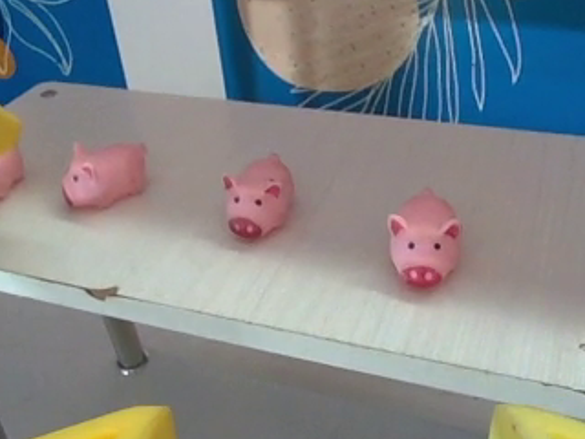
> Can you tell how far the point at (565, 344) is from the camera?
It's 11.3 inches away.
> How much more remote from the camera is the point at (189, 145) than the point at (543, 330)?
I'd say 6.1 inches.
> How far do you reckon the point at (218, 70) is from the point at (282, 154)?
Best guess: 11.8 inches.
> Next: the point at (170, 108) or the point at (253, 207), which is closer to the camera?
The point at (253, 207), I think.
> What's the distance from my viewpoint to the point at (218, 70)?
Estimated at 27.7 inches.
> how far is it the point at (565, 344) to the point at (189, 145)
approx 10.1 inches
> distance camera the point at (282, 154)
16.9 inches from the camera.
